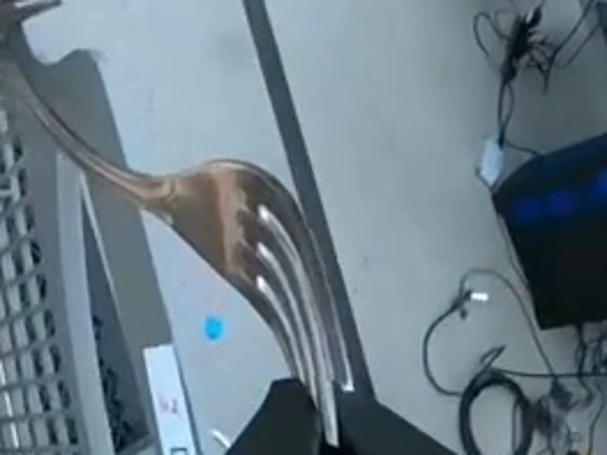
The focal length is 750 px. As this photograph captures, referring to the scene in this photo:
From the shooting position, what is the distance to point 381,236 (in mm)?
1883

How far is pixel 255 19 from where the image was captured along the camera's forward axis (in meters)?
1.77

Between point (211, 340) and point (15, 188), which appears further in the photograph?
point (211, 340)

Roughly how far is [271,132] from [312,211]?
0.664 feet

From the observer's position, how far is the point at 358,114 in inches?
76.50

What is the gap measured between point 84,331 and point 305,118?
63.98 inches

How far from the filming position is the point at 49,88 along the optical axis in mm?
208

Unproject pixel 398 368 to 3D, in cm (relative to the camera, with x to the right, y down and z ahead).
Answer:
(22.2, 34.0, 180.0)

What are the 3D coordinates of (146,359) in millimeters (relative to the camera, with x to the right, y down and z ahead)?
(-40, 33, 185)

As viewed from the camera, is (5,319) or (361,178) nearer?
(5,319)

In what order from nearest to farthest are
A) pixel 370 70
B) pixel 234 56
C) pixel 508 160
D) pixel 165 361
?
1. pixel 165 361
2. pixel 234 56
3. pixel 370 70
4. pixel 508 160

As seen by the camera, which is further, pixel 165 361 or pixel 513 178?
pixel 513 178

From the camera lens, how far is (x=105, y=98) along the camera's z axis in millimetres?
195

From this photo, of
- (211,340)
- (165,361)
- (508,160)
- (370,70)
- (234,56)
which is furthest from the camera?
(508,160)

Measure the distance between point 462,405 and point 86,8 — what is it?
1.30 metres

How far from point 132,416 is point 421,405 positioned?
1.70 metres

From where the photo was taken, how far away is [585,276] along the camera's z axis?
2127 millimetres

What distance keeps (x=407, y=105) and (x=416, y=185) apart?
230mm

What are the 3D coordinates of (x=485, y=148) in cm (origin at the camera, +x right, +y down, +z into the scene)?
(53.4, -22.9, 229.8)

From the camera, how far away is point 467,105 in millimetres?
2290

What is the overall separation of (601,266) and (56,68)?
208.2 centimetres

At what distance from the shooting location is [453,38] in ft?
7.66

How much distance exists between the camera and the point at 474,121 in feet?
7.54
